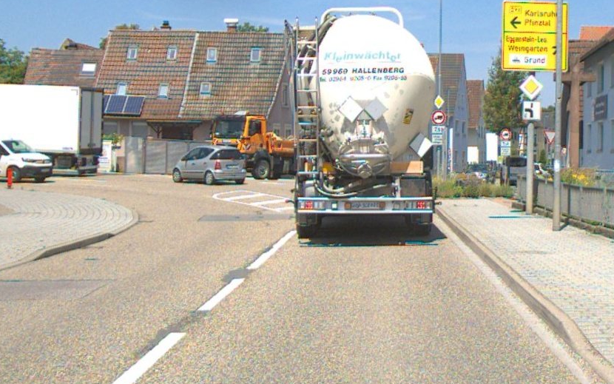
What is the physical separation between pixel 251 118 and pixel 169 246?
122ft

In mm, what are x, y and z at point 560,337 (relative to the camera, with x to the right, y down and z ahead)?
(2145, 1177, 10028)

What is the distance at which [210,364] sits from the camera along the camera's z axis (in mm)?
9047

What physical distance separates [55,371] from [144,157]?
2258 inches

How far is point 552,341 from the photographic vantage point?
9.81 m

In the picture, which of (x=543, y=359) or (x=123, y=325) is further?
(x=123, y=325)

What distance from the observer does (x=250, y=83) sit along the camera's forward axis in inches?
2843

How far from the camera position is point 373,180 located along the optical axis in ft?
73.6

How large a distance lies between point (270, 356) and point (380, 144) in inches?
408

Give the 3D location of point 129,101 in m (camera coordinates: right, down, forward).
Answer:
(-10.39, -5.09, 71.50)

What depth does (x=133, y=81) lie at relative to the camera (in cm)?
7258

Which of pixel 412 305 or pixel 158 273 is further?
pixel 158 273

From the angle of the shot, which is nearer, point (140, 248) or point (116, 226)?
point (140, 248)

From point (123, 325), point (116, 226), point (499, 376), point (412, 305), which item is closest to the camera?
point (499, 376)

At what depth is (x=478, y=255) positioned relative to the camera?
18.0 metres

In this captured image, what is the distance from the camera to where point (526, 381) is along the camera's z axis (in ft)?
26.6

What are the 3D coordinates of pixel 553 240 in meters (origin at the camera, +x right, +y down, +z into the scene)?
(4.03, 0.75, 19.30)

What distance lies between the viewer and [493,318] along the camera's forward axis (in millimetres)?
11235

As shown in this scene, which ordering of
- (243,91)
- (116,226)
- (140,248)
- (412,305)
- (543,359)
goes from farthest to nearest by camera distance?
(243,91)
(116,226)
(140,248)
(412,305)
(543,359)

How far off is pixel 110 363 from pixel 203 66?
64.8 meters

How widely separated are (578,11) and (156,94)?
47782 mm

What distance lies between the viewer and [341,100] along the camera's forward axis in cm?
1957

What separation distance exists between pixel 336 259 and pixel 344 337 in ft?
25.2
